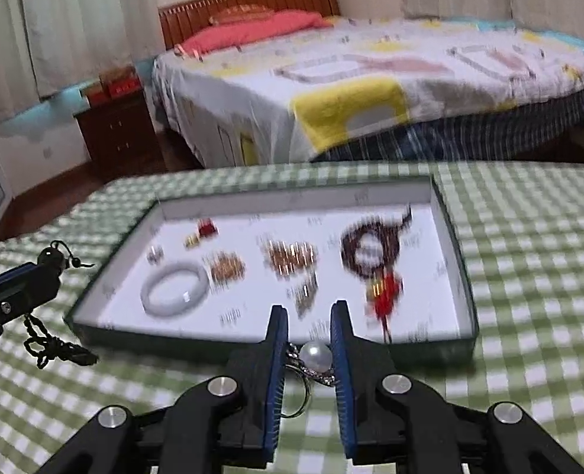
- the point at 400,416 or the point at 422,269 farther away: The point at 422,269
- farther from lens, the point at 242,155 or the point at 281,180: The point at 242,155
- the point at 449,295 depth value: 0.27m
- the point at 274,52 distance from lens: 1.22m
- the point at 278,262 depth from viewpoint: 0.35m
